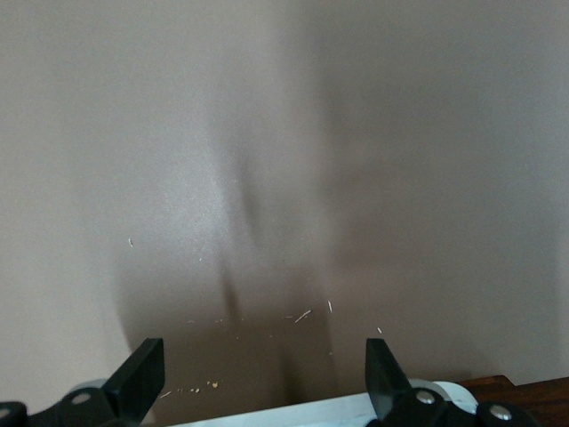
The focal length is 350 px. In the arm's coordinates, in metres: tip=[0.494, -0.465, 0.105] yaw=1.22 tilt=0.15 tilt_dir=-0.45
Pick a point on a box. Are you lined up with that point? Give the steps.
Box: at (524, 389)
Spot straight below the gripper: (276, 262)
Gap right in the image ≈ 0.205 m
Gap up in the image ≈ -0.112 m
Image right, in the arm's axes = (cos(yaw), sin(yaw)) = (cos(1.22), sin(1.22)) = (0.344, 0.939)
Image up, in the arm's axes = (-sin(yaw), cos(yaw)) = (-0.939, 0.344)
Move = gap right * image right + gap up * image up = 0.205 * (0.344, 0.939) + (-0.112) * (-0.939, 0.344) = (0.176, 0.154) m
Target = tip + move = (0.494, -0.465) + (0.176, 0.154) = (0.670, -0.311) m
Distance to move = sqrt(0.176^2 + 0.154^2) = 0.234 m
Lined up (within 0.02 m)? 0.234 >= 0.02, so no
